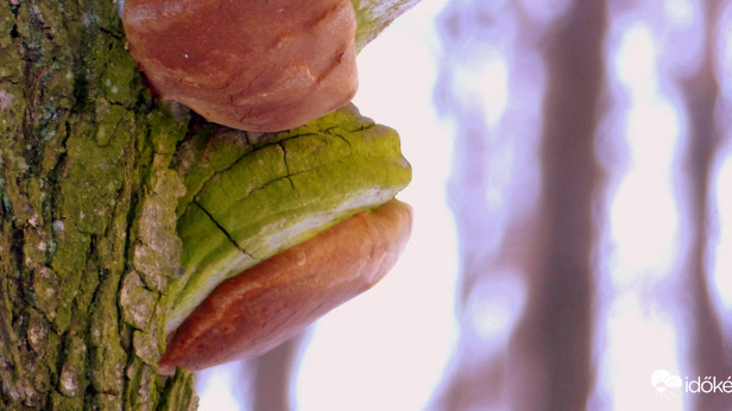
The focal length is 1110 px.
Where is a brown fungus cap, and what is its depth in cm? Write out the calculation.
Pixel: (290, 291)
Edges: (159, 367), (411, 217)
Size in the image = √((411 - 159)² + (367 - 217)²) = 293 px
Physical size ≈ 12.2 cm
Depth = focal length · physical size / size in the image = 1110 · 12.2 / 293 = 46.2 cm
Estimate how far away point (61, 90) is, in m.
0.44
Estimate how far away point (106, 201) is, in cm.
43.9
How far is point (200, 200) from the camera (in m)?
0.45
